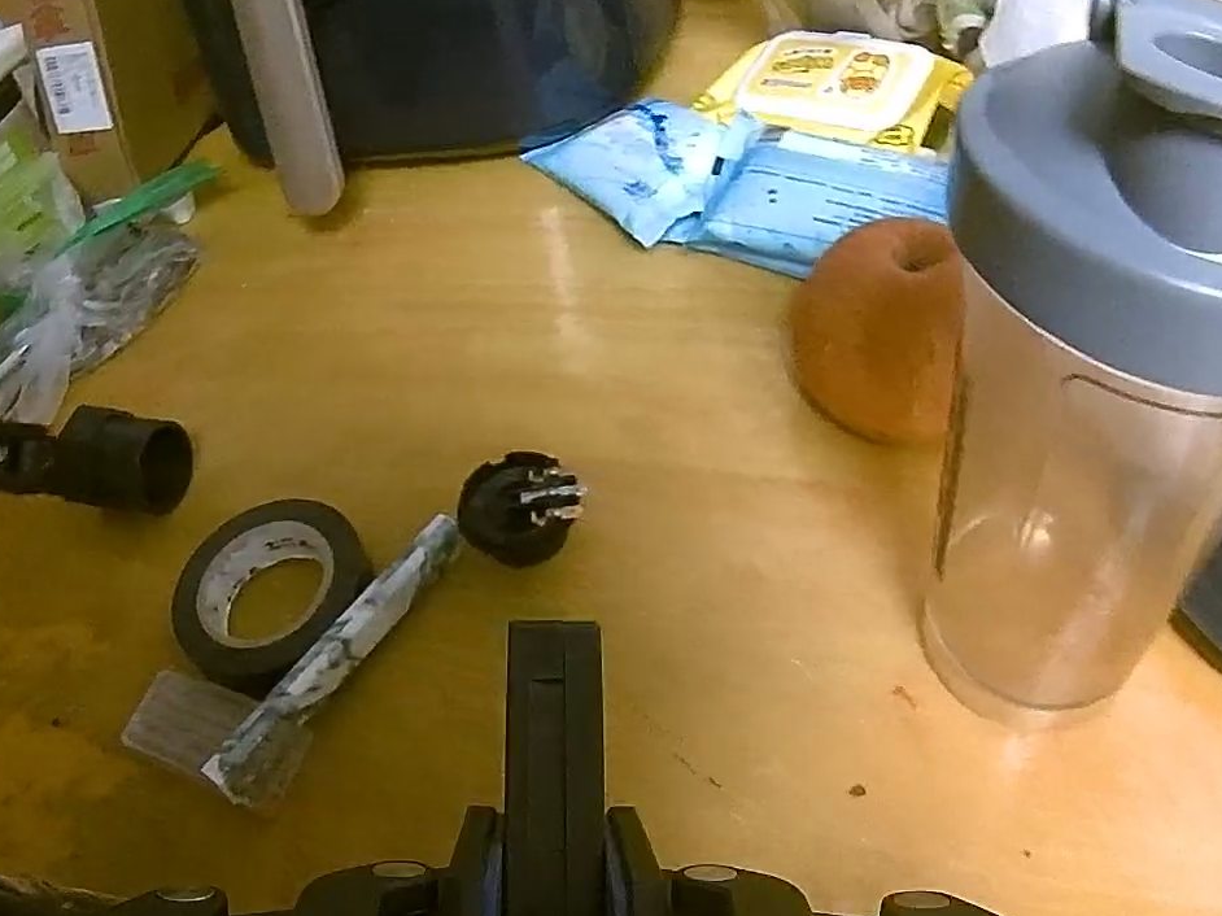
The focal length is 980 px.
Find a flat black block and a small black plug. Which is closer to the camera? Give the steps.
Flat black block: at (551, 736), depth ≈ 13.1 cm
Small black plug: at (516, 505), depth ≈ 32.4 cm
Compare the depths: 13.1 < 32.4
Closer to the camera: flat black block
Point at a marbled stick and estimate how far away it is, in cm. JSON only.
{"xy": [341, 651], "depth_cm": 30.3}
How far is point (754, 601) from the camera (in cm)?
31.1
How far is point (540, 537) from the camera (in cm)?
32.1
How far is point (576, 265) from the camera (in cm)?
42.5
